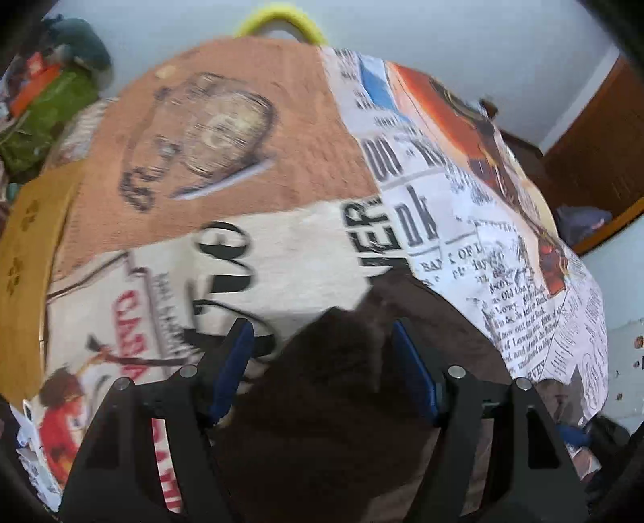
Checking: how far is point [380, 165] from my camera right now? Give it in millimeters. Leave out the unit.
236
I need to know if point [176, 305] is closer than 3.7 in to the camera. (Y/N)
N
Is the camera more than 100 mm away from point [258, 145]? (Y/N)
Y
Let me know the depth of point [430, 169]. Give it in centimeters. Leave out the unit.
22.1
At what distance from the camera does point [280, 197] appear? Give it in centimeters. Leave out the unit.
22.9
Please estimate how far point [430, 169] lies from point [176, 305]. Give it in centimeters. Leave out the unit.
27.1
